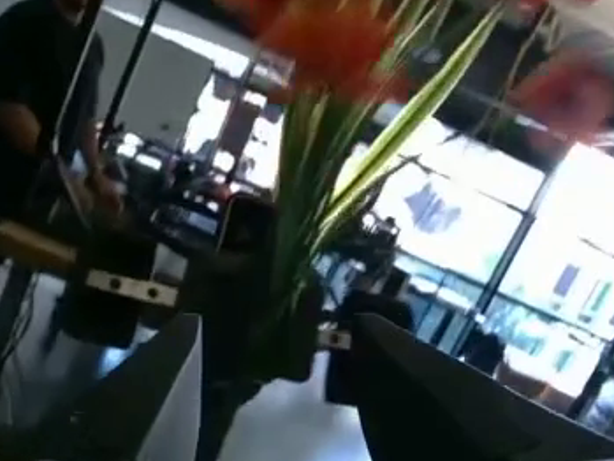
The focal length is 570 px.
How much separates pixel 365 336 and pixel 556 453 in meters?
0.041

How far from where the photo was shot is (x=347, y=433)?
10.712ft

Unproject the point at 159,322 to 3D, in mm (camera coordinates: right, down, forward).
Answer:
(-76, 48, 287)

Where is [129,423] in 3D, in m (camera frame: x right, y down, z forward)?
(-0.020, 0.022, 0.062)

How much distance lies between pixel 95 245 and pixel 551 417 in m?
0.259

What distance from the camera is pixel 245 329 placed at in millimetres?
249

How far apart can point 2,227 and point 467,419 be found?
1.720m

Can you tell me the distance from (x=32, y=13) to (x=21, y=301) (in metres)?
0.870

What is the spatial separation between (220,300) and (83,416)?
204 millimetres

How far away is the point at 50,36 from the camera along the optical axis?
164.1cm

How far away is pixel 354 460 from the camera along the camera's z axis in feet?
9.872

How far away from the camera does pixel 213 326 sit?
265mm

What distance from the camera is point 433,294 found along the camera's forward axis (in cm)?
463.8

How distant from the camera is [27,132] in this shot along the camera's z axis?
160.2 cm

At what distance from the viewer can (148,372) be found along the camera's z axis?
7.6 centimetres

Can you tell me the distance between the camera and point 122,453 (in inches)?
2.20

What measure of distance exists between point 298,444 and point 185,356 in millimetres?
3000

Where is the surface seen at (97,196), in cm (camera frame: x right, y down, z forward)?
(-70.2, -11.6, 184.9)
